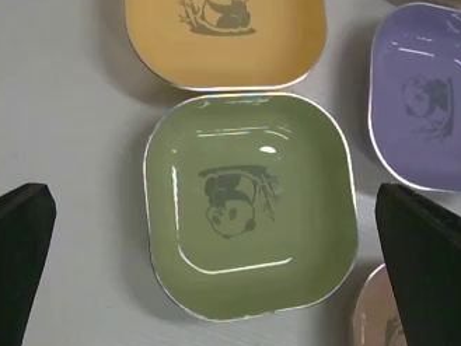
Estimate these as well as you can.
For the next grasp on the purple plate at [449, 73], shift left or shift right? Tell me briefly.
right
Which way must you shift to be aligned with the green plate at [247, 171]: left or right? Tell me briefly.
Right, judging by the image.
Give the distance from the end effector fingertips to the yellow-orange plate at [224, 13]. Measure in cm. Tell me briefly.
approx 27.3 centimeters
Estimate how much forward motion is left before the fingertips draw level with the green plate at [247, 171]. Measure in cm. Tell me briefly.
About 14.3 centimeters along the axis.
